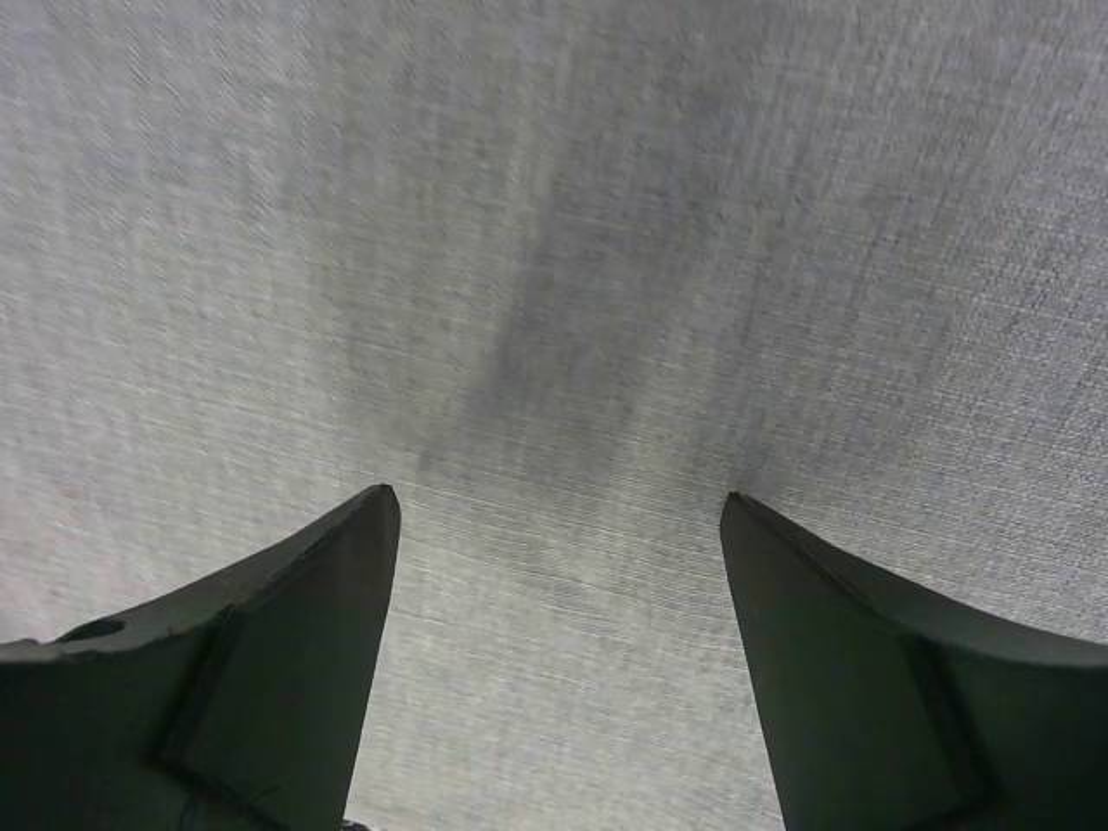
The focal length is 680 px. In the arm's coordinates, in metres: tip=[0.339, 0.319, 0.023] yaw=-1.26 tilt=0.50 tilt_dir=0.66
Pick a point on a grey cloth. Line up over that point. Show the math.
Grey cloth: pixel (572, 269)
Where the gripper would land: (561, 489)
Gap right in the picture ≈ 0.003 m
Gap up in the picture ≈ 0.052 m
Picture right, in the arm's axes = (cos(yaw), sin(yaw)) = (cos(-1.26), sin(-1.26)) = (0.306, -0.952)
Picture up, in the arm's axes = (-sin(yaw), cos(yaw)) = (0.952, 0.306)
Move = gap right × picture right + gap up × picture up = 0.003 × (0.306, -0.952) + 0.052 × (0.952, 0.306) = (0.050, 0.013) m
Target = tip + move = (0.339, 0.319) + (0.050, 0.013) = (0.389, 0.332) m
Length of the move = √(0.050² + 0.013²) = 0.052 m
Lined up before the move (within 0.02 m)? 0.052 ≥ 0.02, so no
